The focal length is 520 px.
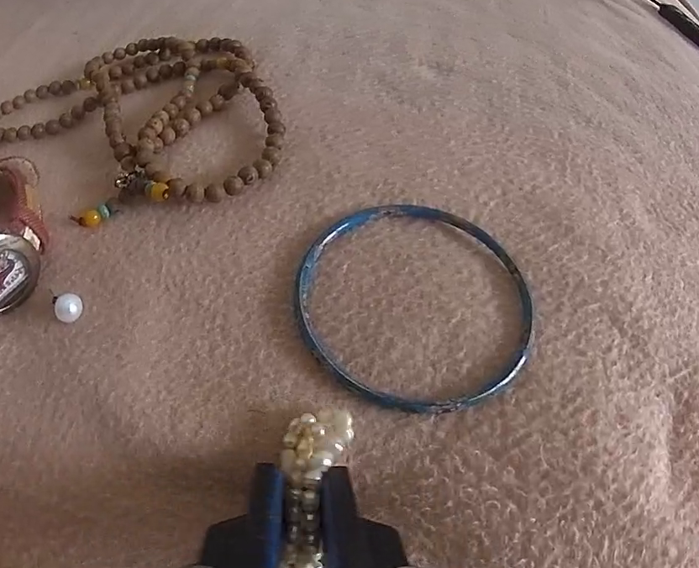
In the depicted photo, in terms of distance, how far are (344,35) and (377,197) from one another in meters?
0.12

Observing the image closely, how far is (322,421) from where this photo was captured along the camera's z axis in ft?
0.41

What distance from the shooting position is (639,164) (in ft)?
0.66

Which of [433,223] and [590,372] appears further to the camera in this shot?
[433,223]

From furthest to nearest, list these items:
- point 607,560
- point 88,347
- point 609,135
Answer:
point 609,135, point 88,347, point 607,560

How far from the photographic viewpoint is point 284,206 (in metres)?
0.17

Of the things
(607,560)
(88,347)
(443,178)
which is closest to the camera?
(607,560)

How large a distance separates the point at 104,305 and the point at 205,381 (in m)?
0.04

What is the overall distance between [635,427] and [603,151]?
0.12 m

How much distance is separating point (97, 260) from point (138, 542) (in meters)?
0.09

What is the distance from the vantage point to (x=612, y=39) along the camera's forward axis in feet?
0.94

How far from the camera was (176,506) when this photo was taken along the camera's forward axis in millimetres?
111

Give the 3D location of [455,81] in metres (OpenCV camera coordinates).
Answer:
(0.050, -0.093, 0.222)

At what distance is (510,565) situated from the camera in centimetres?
10.8

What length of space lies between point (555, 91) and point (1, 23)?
1.186 feet

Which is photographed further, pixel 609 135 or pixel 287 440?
pixel 609 135

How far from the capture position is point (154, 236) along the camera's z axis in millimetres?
159

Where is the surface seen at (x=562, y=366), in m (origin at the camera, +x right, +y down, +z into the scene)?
(0.063, 0.023, 0.141)

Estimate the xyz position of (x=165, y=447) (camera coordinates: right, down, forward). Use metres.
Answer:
(-0.046, 0.041, 0.120)

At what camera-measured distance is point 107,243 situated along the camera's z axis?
15.7 centimetres

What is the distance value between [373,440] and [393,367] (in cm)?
2.1

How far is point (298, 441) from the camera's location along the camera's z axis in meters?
0.12

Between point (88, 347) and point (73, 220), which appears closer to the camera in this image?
point (88, 347)
